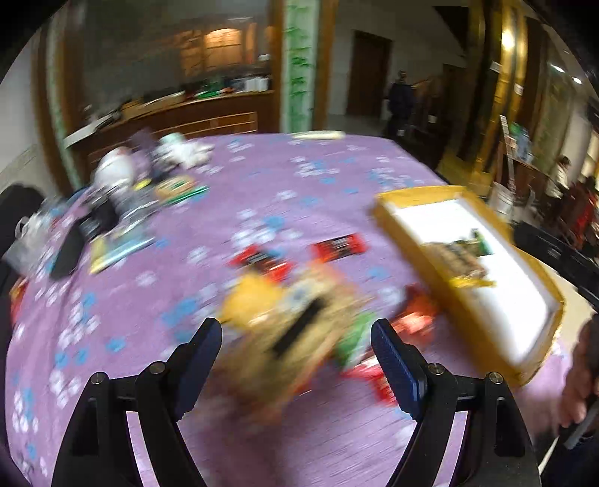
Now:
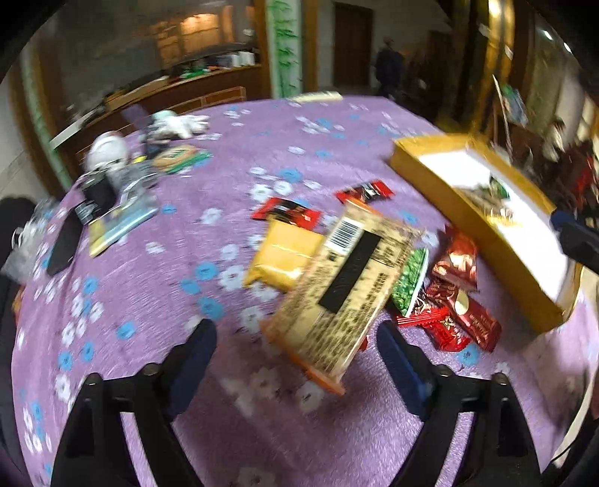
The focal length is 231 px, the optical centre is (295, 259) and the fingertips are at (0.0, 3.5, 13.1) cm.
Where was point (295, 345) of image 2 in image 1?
[245, 382]
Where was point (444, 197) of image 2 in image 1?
[416, 254]
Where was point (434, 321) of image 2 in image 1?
[375, 377]
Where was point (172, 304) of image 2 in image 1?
[155, 330]
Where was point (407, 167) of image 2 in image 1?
[386, 221]
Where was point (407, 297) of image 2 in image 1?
[349, 354]
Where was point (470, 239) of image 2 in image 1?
[433, 299]
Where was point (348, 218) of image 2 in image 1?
[307, 280]
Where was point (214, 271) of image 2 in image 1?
[192, 308]
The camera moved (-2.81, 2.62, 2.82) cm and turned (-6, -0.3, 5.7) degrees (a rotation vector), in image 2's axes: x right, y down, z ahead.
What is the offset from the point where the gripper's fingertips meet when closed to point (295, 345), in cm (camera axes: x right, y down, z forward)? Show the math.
Same point in image 1: (245, 382)
Lens distortion: too large to triangulate
Depth by eye ≈ 12.9 cm
Right of the camera ≈ 0.0 cm
Down from the camera ≈ 5.1 cm
From the fingertips = (right, down, depth) - fingertips = (0.0, 5.1, 12.9) - (0.0, 3.5, 13.1) = (0.0, 1.6, -0.2) cm
Between the fingers? maybe
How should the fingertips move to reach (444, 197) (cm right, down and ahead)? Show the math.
Same point in image 1: (416, 254)
Lens distortion: too large to triangulate
Depth by eye ≈ 22.4 cm
Right of the camera ≈ 17.5 cm
Down from the camera ≈ -7.2 cm
From the fingertips = (right, down, depth) - fingertips = (17.5, -7.2, 22.4) - (0.0, 3.5, 13.1) = (17.5, -10.7, 9.3) cm
Between the fingers? no
